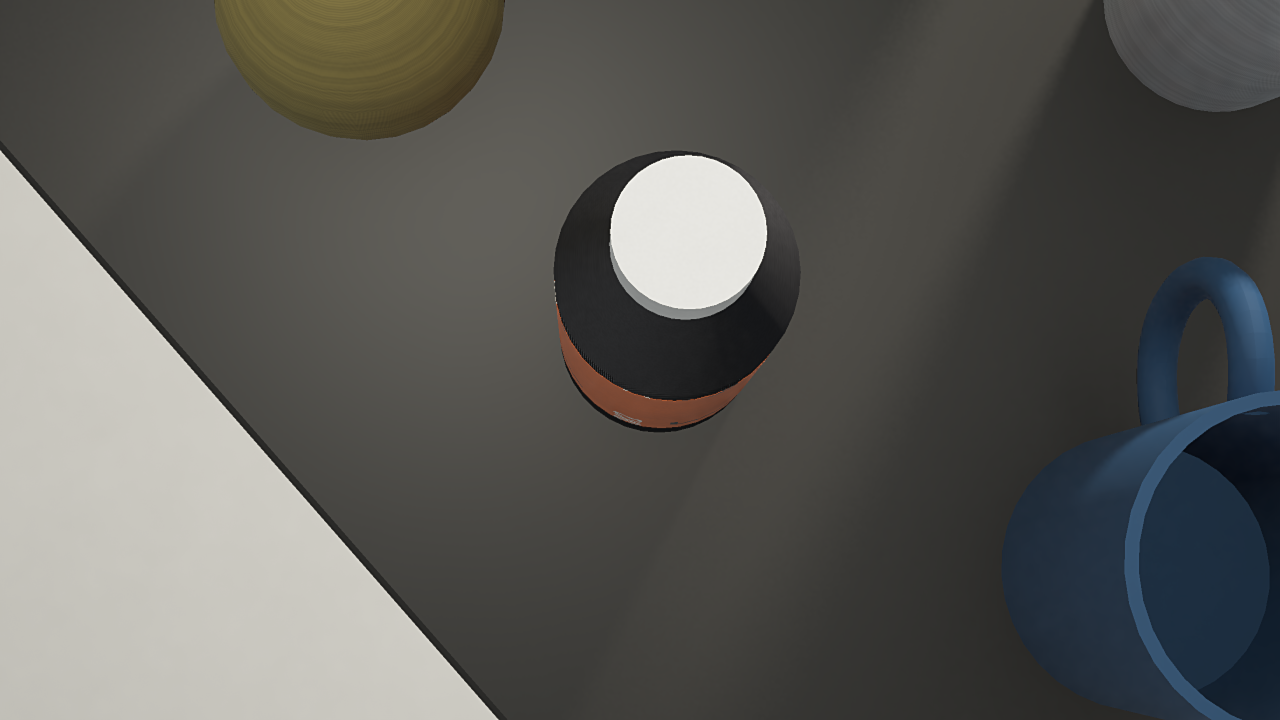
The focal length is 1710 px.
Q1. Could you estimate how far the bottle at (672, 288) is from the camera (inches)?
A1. Around 12.8 inches.

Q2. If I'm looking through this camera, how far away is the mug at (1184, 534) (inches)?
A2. Around 17.9 inches.

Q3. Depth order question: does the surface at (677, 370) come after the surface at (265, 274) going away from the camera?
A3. No.

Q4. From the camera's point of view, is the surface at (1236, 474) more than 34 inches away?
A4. No.

